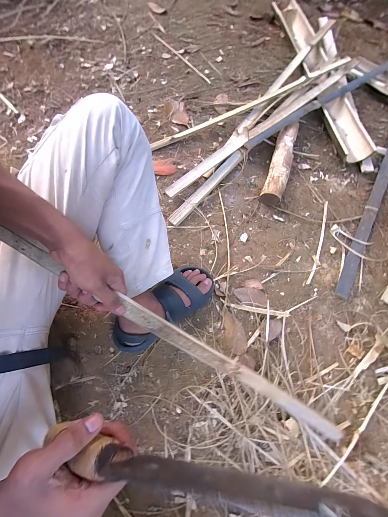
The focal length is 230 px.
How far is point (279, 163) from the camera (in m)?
0.707
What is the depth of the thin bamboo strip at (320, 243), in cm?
66.9
